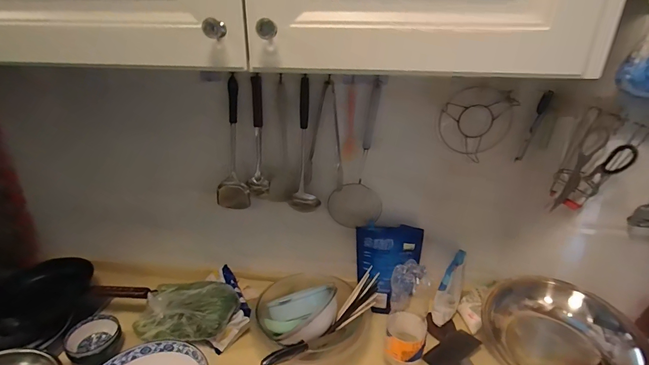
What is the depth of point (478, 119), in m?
0.804
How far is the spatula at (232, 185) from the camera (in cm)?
93.9
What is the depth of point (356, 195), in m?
0.825
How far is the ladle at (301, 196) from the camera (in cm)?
86.0
